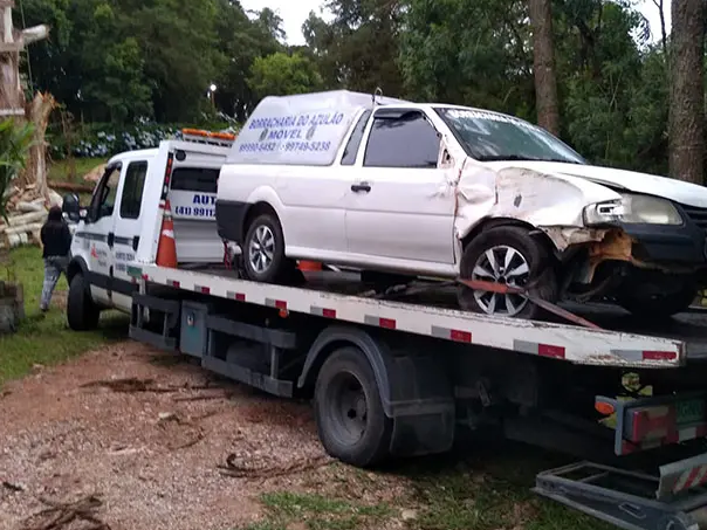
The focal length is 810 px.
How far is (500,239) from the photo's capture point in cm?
484

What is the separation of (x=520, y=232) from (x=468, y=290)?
0.55m

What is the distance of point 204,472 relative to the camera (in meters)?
5.43

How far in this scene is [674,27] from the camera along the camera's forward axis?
9086mm

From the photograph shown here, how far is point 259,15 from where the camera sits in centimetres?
5970

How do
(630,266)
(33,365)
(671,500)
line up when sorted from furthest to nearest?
1. (33,365)
2. (630,266)
3. (671,500)

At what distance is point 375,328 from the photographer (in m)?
5.45

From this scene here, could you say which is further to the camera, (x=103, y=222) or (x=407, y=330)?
(x=103, y=222)

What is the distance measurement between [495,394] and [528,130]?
2167mm

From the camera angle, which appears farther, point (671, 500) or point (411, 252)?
point (411, 252)

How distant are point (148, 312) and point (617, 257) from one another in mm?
5448

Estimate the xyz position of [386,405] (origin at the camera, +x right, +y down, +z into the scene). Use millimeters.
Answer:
(207, 863, 5034)

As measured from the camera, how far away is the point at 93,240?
9.87 m

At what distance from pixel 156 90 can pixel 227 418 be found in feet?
114

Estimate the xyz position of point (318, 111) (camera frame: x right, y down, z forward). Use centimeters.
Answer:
(-28, -126, 666)

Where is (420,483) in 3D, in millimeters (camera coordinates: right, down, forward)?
(437, 1414, 5296)

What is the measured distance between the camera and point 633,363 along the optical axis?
3708 mm

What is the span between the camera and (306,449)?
19.4 ft

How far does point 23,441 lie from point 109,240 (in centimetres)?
371

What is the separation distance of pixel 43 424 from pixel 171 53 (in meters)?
33.8

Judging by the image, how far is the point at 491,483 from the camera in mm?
5332

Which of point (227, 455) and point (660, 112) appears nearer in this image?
point (227, 455)

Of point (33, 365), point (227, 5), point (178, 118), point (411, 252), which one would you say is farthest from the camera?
point (227, 5)
